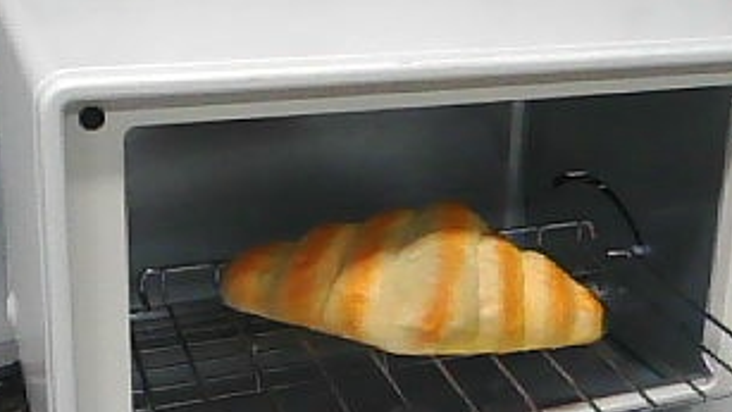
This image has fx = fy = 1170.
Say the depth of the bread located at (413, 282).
44.9 centimetres.
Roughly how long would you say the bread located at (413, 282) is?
14.6 centimetres.
